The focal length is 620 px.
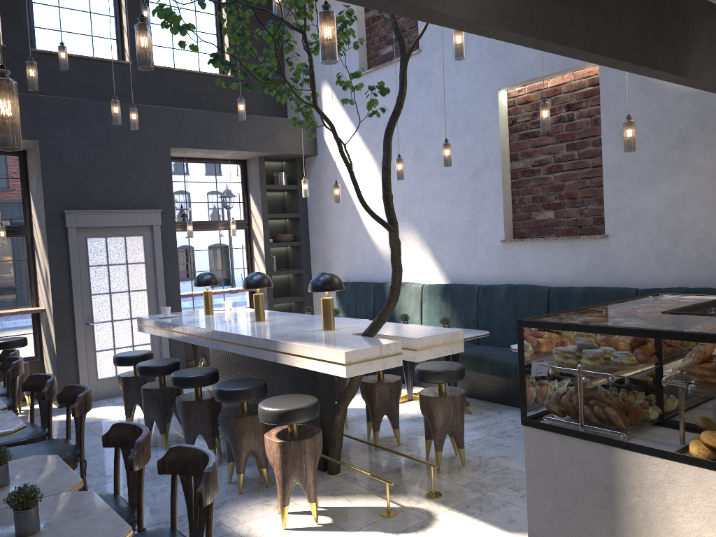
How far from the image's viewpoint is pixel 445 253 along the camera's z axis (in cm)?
730

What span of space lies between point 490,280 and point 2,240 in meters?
5.54

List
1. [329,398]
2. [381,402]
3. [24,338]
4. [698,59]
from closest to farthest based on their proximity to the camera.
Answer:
1. [698,59]
2. [329,398]
3. [381,402]
4. [24,338]

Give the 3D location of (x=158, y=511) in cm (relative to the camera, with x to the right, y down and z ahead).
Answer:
(-129, 154, 402)

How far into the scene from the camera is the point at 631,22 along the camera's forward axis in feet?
10.4

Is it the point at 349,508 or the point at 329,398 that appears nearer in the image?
the point at 349,508

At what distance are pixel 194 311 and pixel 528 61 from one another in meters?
4.26

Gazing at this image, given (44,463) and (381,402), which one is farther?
(381,402)

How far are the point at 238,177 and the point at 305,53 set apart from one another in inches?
83.0

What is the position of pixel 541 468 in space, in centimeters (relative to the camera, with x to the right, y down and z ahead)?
(76, 81, 258)

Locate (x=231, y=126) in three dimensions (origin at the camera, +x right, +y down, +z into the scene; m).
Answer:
(-1.70, -1.97, 8.30)

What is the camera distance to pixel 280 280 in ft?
31.7

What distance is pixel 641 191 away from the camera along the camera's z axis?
17.7ft

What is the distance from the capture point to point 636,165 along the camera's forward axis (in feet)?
17.8

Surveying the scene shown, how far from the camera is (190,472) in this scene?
102 inches

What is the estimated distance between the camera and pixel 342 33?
4.15 metres

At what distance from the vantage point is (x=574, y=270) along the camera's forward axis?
19.6 ft

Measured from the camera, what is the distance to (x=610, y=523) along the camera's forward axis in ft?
7.70

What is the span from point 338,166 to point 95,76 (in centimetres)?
335

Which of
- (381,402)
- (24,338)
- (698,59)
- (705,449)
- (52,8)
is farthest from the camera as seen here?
(52,8)

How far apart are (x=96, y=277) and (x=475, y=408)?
14.9 feet

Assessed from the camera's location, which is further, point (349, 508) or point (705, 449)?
point (349, 508)

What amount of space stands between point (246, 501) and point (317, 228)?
567 cm
